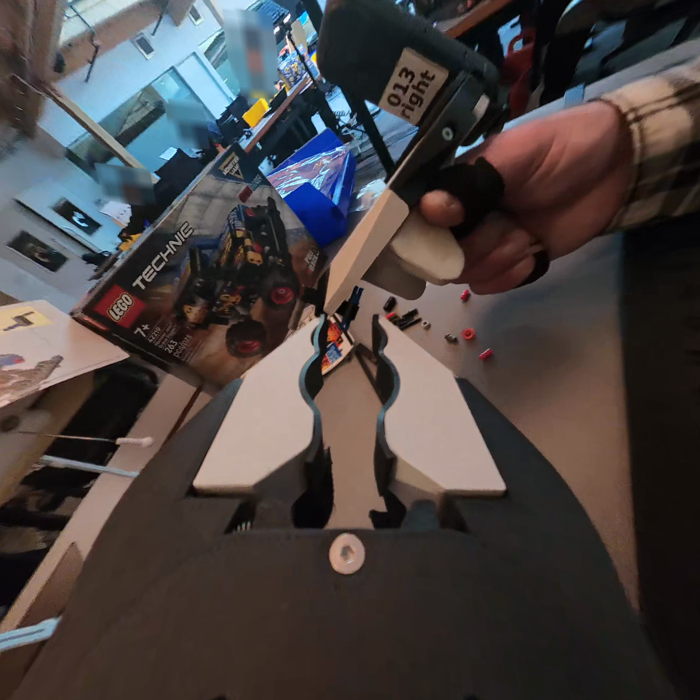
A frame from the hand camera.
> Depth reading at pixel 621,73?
About 32.5 cm
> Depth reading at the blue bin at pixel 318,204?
About 43.9 cm
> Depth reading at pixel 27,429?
About 22.3 cm
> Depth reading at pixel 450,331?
About 26.2 cm
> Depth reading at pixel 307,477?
About 7.2 cm
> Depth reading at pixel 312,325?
About 12.2 cm
